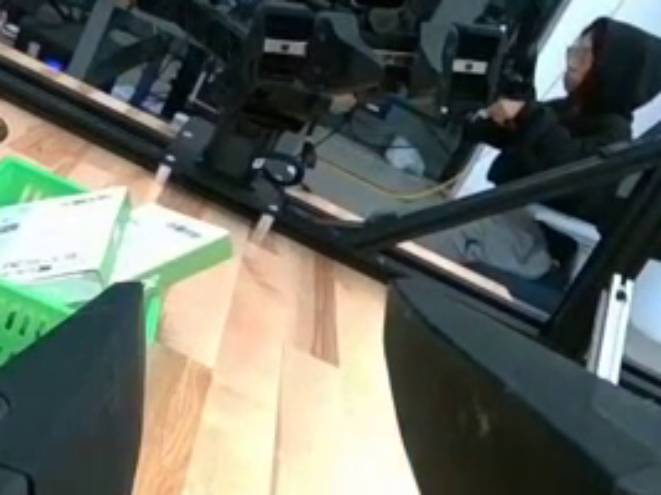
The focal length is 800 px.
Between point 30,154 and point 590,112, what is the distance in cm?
241.9

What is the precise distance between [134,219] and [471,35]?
0.296m

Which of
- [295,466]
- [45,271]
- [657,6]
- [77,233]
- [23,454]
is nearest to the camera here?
[23,454]

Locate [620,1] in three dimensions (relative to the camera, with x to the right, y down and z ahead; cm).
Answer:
(126.2, -109.5, 369.6)

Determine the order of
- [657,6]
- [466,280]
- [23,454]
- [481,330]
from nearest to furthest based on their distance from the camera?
[23,454]
[481,330]
[466,280]
[657,6]

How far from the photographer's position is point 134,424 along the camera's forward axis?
0.303 ft

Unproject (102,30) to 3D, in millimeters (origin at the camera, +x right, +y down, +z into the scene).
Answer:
(-592, -564, 1995)

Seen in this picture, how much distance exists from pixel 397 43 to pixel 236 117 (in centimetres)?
19.7

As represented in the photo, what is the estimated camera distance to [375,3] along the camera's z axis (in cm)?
60.9

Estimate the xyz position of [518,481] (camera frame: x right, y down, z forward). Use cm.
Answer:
(1.6, 2.0, 7.6)

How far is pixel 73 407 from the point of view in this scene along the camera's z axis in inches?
2.69

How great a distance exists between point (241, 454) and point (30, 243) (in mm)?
156

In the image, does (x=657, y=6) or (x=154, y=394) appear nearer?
(x=154, y=394)

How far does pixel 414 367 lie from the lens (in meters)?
0.098

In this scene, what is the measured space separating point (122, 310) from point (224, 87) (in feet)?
2.234

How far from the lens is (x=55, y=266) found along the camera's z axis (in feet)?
1.216

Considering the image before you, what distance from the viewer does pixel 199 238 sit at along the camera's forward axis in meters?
0.430

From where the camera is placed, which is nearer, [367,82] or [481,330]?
[481,330]

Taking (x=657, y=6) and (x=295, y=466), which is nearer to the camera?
(x=295, y=466)

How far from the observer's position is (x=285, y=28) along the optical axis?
588mm

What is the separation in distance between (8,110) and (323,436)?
435 mm

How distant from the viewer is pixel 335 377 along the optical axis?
0.568 meters

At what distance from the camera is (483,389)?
81 mm
